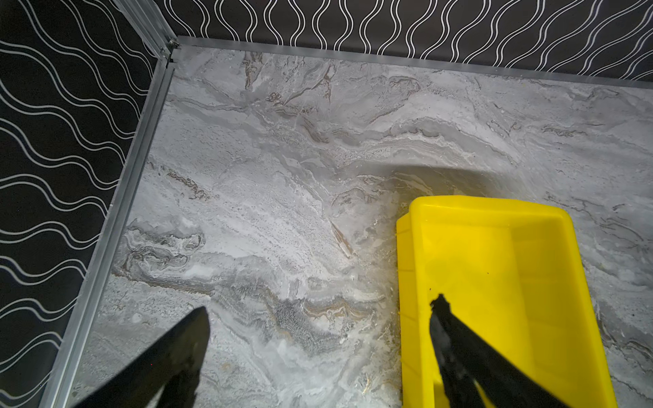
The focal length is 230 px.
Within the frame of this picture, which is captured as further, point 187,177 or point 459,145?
point 459,145

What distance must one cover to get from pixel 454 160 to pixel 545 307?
204 mm

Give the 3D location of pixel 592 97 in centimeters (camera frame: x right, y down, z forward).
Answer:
(47.0, -16.0, 39.6)

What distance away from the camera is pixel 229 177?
1.114 feet

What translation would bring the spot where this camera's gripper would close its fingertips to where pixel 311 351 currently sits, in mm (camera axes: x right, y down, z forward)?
(-14, 127, 183)

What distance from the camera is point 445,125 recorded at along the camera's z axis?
0.374 metres

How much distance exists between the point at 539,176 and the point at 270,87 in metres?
0.448

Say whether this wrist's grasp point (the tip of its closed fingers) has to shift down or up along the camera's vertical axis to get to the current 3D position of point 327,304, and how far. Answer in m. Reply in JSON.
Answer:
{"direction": "down", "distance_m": 0.080}

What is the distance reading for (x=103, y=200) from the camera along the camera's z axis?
1.170ft

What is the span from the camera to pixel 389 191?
0.338 m

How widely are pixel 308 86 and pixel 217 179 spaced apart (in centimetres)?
20.8

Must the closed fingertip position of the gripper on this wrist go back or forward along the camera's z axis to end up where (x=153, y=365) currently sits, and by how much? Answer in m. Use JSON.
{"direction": "back", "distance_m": 0.029}

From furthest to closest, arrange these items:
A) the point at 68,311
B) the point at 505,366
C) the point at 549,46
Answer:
the point at 549,46
the point at 68,311
the point at 505,366

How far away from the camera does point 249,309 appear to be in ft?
0.954

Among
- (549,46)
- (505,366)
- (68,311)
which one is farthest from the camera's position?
(549,46)

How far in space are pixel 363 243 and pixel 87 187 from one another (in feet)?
1.332

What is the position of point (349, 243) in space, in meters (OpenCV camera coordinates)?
(0.036, 0.061, 0.315)

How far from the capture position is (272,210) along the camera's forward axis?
1.071 ft

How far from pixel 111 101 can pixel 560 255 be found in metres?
0.640

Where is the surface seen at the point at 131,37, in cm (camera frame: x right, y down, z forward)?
(-32.5, -25.2, 38.7)

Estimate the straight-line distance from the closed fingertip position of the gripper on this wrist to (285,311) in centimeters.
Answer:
21.9

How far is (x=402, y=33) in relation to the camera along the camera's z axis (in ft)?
1.289

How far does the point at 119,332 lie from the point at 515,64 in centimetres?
72.9

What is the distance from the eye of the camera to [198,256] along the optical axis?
309 millimetres

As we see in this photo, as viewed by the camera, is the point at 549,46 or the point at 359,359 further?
the point at 549,46

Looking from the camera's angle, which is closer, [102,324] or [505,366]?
[505,366]

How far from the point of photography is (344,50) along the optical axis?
0.428 meters
